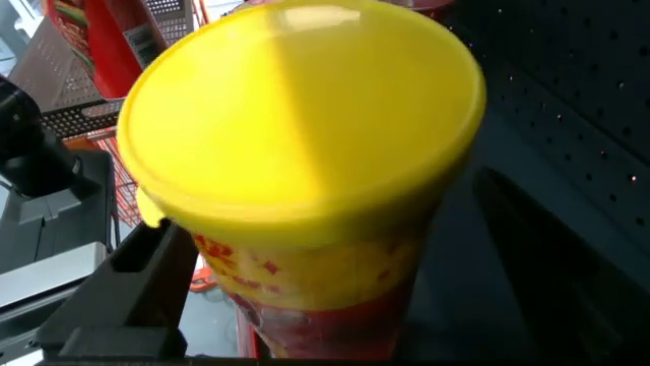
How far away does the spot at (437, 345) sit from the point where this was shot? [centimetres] 23.4 cm
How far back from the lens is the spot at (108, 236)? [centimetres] 45.7 cm
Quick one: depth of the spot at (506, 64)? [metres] 0.357 m
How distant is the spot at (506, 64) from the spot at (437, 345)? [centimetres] 29.6 cm
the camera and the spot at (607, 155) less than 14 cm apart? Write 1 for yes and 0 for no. 0
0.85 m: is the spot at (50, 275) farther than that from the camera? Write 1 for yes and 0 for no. 0
